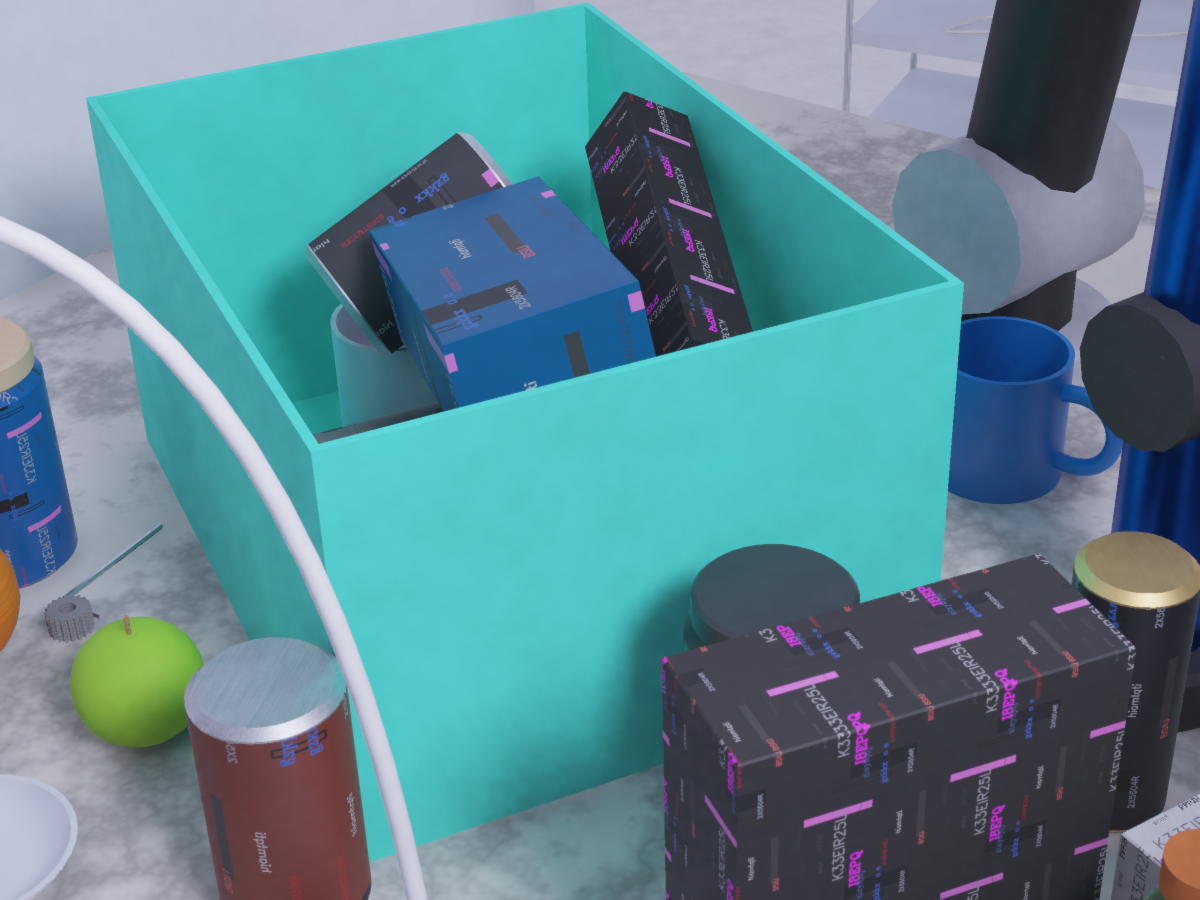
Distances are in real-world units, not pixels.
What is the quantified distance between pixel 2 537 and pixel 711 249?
402 millimetres

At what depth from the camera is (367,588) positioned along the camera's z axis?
2.700 feet

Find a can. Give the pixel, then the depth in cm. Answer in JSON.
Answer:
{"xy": [278, 773], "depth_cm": 80.1}

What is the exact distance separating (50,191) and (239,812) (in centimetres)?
68.2

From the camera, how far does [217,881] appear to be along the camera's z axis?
0.858 metres

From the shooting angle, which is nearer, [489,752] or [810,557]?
[810,557]

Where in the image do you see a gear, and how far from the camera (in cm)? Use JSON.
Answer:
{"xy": [69, 618], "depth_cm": 103.5}

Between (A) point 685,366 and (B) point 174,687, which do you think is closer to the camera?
(A) point 685,366

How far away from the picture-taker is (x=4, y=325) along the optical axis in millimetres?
1051

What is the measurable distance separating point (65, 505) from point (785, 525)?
414mm

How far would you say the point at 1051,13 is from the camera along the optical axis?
1.081 m

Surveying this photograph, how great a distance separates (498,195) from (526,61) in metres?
0.180

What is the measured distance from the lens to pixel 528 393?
81.2cm

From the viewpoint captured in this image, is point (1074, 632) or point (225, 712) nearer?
point (1074, 632)

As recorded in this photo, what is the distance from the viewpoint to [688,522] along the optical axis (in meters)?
0.880

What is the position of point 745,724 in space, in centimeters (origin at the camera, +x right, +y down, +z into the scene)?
(4.8, 9.1, 66.3)

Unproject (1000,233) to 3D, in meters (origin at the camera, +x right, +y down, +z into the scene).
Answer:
(0.229, -0.124, 1.143)

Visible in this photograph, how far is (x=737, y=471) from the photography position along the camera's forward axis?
878mm

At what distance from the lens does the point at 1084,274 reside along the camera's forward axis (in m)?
1.348
